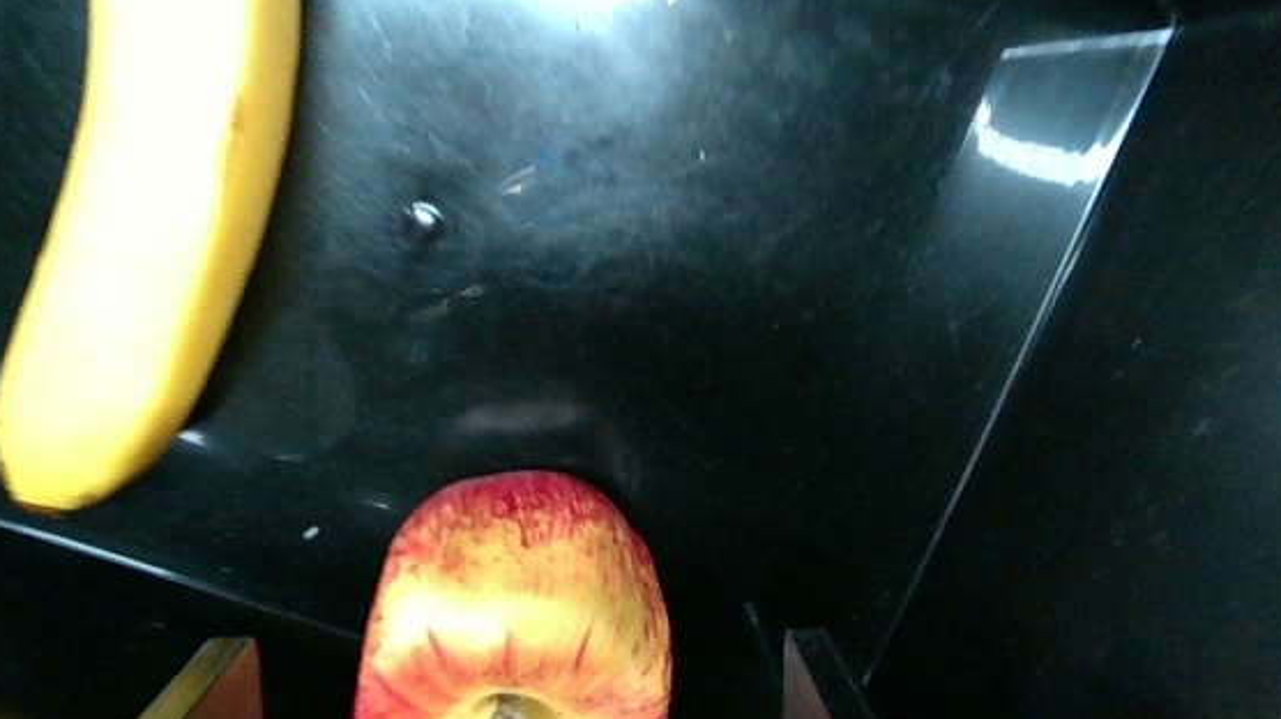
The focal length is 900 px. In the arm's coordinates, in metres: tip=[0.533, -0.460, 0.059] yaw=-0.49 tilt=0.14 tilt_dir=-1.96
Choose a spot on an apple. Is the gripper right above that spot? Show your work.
Apple: at (517, 653)
Where the gripper would land: (527, 647)
Error right in the picture ~ -0.002 m
Error up in the picture ~ -0.002 m
Picture right, in the arm's axes = (cos(yaw), sin(yaw)) = (cos(-0.49), sin(-0.49)) = (0.882, -0.471)
Picture up, in the arm's axes = (-sin(yaw), cos(yaw)) = (0.471, 0.882)
Move = error right * picture right + error up * picture up = -0.002 * (0.882, -0.471) + (-0.002) * (0.471, 0.882) = (-0.003, -0.001) m
New position = tip + move = (0.533, -0.460) + (-0.003, -0.001) = (0.530, -0.461) m
Distance to move = sqrt((-0.003)**2 + (-0.001)**2) = 0.003 m
Lined up (within 0.02 m)? 0.003 < 0.02, so yes
